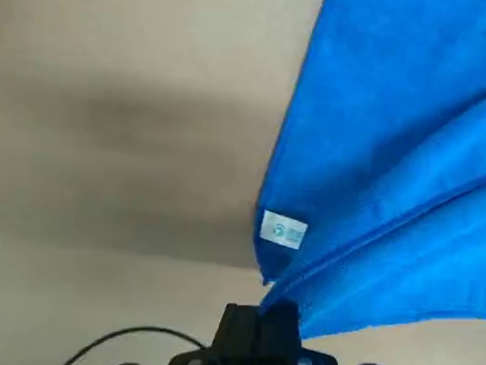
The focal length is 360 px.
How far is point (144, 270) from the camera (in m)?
0.273
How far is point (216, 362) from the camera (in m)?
0.105
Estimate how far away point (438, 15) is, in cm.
22.5
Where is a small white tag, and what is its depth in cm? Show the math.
Pixel: (280, 230)
Edges: (278, 243), (286, 217)
Size in the image = √((286 − 278)² + (243 − 217)²) = 27 px
True size ≈ 2.1 cm
Distance = focal length × true size ÷ size in the image = 360 × 2.1 ÷ 27 = 28.0 cm
